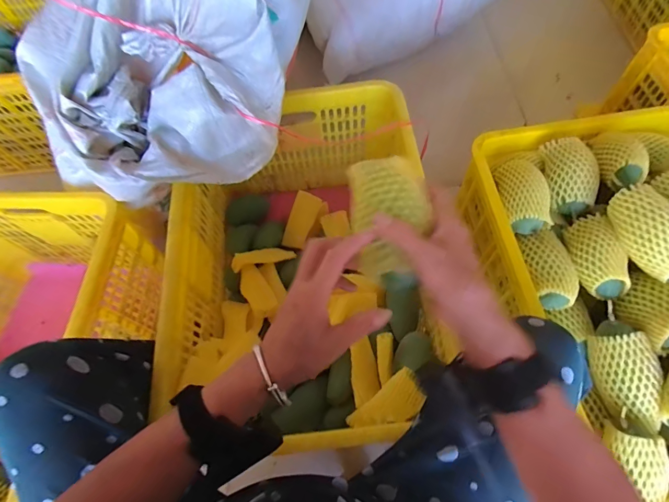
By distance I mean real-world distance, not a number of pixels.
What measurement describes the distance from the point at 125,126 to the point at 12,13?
801mm

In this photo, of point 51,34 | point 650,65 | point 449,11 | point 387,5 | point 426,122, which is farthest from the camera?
point 426,122

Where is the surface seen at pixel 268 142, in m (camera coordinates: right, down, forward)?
(-0.104, -0.172, 0.603)

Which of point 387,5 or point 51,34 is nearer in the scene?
point 51,34

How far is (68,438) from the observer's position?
1.208 feet

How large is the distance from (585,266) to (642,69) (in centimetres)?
52.9

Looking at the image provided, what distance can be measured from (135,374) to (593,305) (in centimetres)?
64.9

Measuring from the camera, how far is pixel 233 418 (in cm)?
31.1

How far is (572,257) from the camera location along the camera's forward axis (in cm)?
54.3

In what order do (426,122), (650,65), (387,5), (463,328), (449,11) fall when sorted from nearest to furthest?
(463,328)
(650,65)
(387,5)
(449,11)
(426,122)

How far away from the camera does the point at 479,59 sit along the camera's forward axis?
60.18 inches

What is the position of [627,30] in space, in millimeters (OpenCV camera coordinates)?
(894, -672, 1156)

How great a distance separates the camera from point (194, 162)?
607 mm

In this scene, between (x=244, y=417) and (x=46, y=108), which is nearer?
(x=244, y=417)

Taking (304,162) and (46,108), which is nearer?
(46,108)

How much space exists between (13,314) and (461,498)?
95.4 centimetres

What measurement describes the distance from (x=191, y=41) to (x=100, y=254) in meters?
0.356

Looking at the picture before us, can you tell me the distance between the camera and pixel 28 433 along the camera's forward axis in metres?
0.360

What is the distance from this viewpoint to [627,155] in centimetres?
57.6

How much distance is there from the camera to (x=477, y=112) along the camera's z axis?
166.7cm

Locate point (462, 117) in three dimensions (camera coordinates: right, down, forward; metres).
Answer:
(0.580, -0.604, 1.724)

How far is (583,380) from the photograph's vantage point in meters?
0.409

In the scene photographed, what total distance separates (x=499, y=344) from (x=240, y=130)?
1.647 feet
